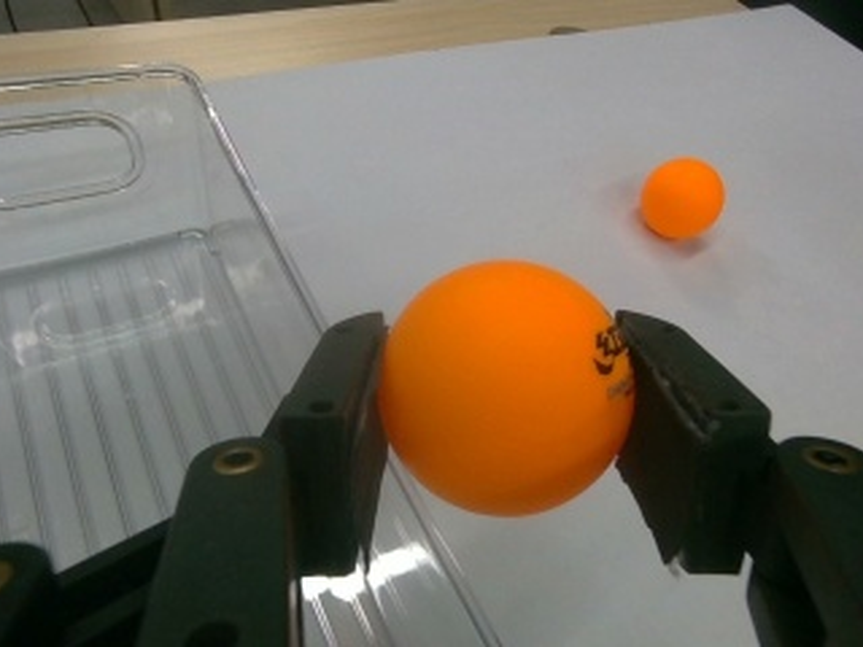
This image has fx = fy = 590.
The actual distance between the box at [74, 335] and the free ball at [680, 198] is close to 0.266 m.
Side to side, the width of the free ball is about 0.039 m.
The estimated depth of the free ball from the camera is 0.282 m.
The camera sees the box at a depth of 0.207 m.
